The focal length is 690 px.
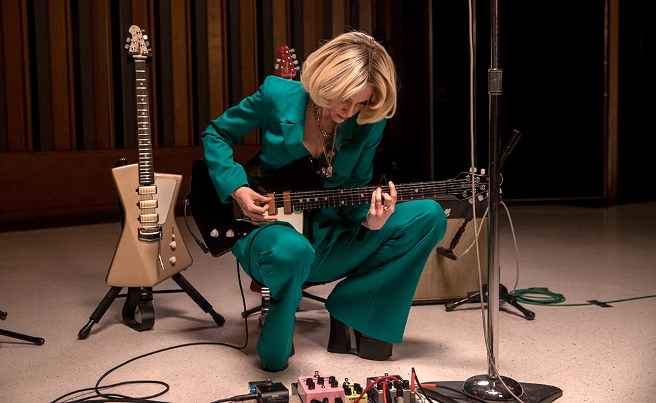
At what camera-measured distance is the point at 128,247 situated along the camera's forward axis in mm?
2701

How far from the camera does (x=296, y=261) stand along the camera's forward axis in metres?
2.07

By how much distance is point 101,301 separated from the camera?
3.03 meters

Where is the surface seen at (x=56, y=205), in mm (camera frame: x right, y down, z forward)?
(-2160, 29, 5469)

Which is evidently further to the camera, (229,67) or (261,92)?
(229,67)

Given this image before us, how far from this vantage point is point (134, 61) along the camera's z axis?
9.04 ft

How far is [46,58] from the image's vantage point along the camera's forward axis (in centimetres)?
541

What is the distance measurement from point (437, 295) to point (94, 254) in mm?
2343

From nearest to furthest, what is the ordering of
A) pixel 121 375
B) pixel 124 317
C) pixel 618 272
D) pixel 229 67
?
pixel 121 375 → pixel 124 317 → pixel 618 272 → pixel 229 67

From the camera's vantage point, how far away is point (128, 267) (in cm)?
271

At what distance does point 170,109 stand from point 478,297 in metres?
3.84

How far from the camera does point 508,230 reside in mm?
5004

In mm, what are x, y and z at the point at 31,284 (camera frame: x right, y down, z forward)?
(-1508, 423, 3508)

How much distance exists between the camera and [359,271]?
239cm

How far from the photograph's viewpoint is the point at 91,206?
5645mm

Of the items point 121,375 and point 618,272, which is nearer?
point 121,375

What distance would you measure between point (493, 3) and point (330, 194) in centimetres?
83

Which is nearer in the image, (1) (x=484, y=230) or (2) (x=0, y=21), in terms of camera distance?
(1) (x=484, y=230)

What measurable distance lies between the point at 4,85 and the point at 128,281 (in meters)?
3.24

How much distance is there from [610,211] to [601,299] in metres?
3.06

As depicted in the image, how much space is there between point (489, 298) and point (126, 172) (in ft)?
5.01

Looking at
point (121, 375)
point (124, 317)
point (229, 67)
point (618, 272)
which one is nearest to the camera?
point (121, 375)

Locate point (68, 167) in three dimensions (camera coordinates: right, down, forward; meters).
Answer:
(-2.06, -0.27, 5.48)
